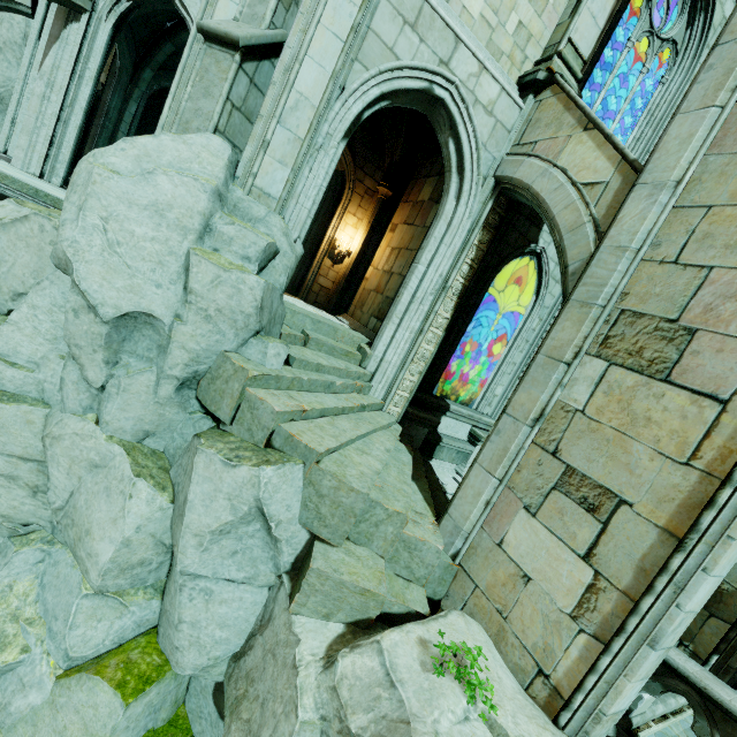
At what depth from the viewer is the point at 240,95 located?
5.65 metres

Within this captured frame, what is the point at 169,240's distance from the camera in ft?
15.9

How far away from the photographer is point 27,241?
5941mm

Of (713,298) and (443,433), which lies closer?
(713,298)

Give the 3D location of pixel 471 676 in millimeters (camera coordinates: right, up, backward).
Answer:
(1071, -3200, -3828)

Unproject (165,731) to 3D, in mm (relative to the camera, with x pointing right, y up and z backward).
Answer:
(-3204, -5727, -5809)

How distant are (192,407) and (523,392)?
4947 mm

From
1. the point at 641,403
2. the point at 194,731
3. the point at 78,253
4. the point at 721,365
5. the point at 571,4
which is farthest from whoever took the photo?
the point at 571,4

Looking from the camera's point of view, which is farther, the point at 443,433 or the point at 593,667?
the point at 443,433

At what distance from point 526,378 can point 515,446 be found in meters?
0.98

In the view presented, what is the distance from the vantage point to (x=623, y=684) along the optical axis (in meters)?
3.57

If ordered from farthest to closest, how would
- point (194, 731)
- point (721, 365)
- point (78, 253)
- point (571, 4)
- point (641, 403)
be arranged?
point (571, 4), point (194, 731), point (78, 253), point (641, 403), point (721, 365)

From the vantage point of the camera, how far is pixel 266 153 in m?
5.56

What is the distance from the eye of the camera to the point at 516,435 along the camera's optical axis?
16.8 ft

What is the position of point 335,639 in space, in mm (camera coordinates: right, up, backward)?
(-388, -3202, -4352)

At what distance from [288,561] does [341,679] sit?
156 cm

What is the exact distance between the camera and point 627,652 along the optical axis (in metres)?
3.58

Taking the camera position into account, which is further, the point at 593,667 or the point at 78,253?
the point at 78,253

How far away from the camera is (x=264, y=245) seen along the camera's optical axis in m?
5.40

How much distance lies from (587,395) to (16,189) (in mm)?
10417

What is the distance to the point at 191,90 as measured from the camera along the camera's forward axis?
18.2ft

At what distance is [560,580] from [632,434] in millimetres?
1838

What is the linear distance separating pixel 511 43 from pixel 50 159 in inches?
459
